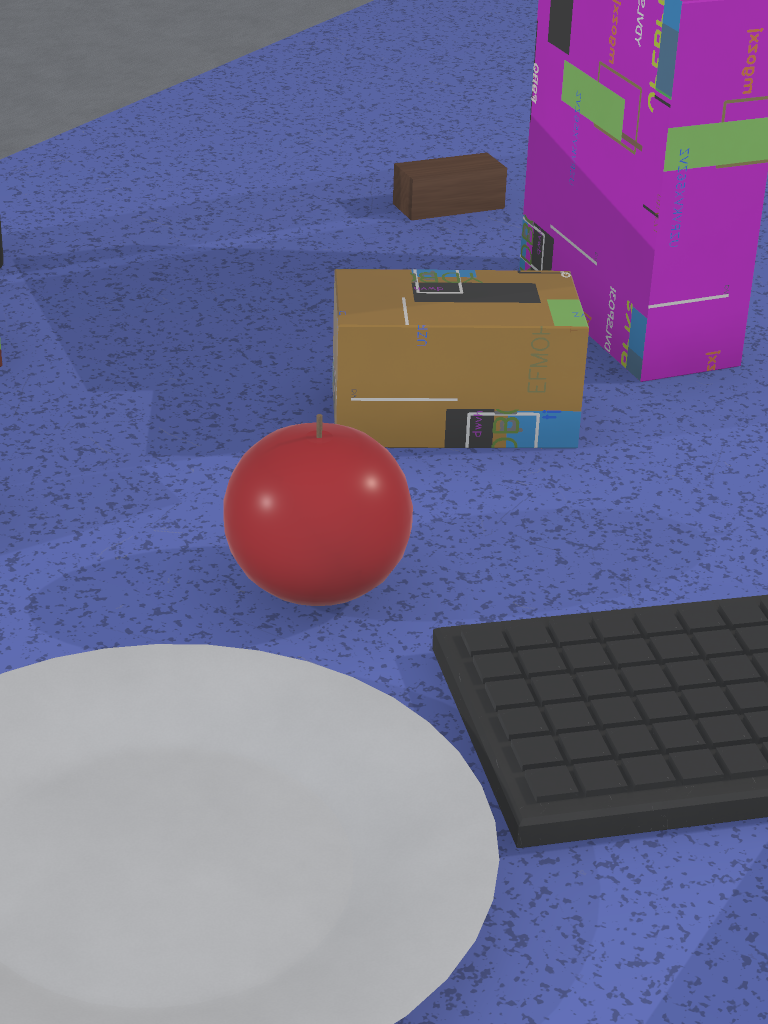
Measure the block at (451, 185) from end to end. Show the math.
Actual size ≈ 7.4 cm
Edge pixels: (393, 193), (506, 179)
Apparent size = √((506 - 393)² + (193 - 179)²) = 114 px
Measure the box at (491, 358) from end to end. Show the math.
Actual size ≈ 12.4 cm
Edge pixels: (333, 357), (585, 360)
Apparent size = √((585 - 333)² + (360 - 357)²) = 252 px
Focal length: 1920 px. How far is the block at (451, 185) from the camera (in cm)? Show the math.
Depth = focal length · actual size / apparent size = 1920 · 7.4 / 114 = 124.6 cm
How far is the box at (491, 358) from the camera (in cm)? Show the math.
Depth = focal length · actual size / apparent size = 1920 · 12.4 / 252 = 94.5 cm
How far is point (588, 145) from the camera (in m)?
1.050
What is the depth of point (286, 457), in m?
0.805
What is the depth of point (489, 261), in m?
1.176
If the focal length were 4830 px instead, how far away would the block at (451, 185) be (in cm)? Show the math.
Depth = focal length · actual size / apparent size = 4830 · 7.4 / 114 = 313.5 cm
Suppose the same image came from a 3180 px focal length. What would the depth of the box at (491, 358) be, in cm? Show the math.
Depth = focal length · actual size / apparent size = 3180 · 12.4 / 252 = 156.5 cm
